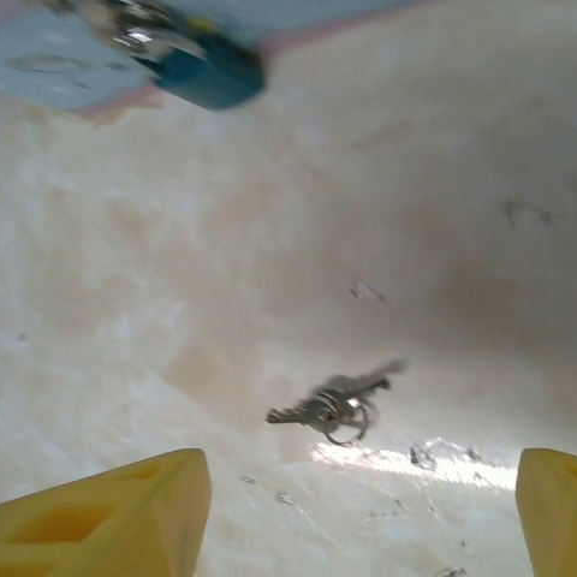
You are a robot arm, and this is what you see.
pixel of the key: column 333, row 406
